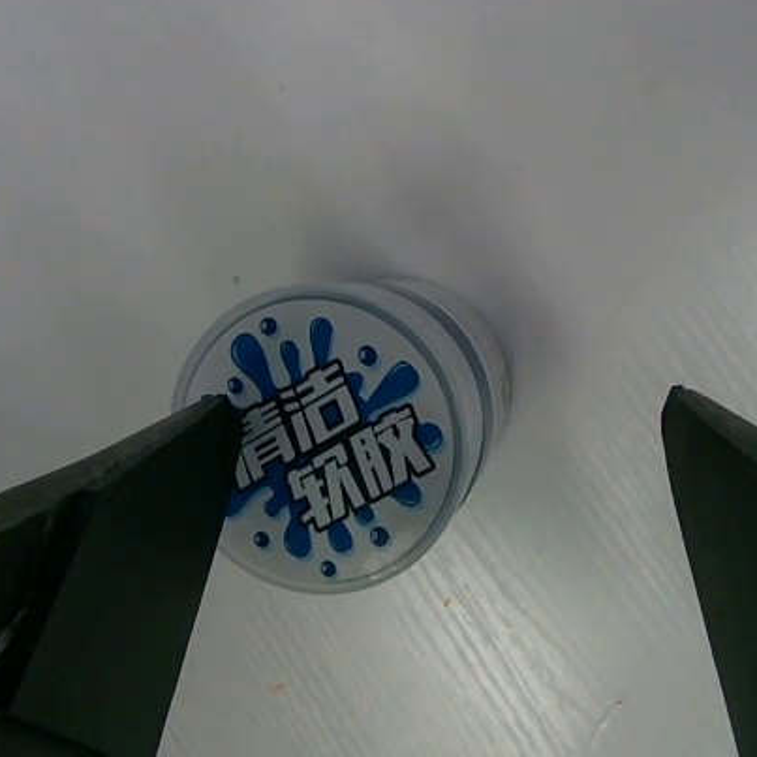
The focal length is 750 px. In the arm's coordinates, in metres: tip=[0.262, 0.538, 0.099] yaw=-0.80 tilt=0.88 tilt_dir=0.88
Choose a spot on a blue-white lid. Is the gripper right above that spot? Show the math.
Blue-white lid: pixel (325, 449)
Where the gripper would land: (449, 407)
Gap right in the picture ≈ -0.023 m
Gap up in the picture ≈ -0.008 m
Picture right, in the arm's axes = (cos(yaw), sin(yaw)) = (cos(-0.80), sin(-0.80)) = (0.697, -0.717)
Picture up, in the arm's axes = (-sin(yaw), cos(yaw)) = (0.717, 0.697)
Move = gap right · picture right + gap up · picture up = -0.023 · (0.697, -0.717) + (-0.008) · (0.717, 0.697) = (-0.022, 0.011) m
New position = tip + move = (0.262, 0.538) + (-0.022, 0.011) = (0.240, 0.549) m
Length of the move = √((-0.022)² + 0.011²) = 0.025 m
Lined up (within 0.02 m)? 0.025 ≥ 0.02, so no
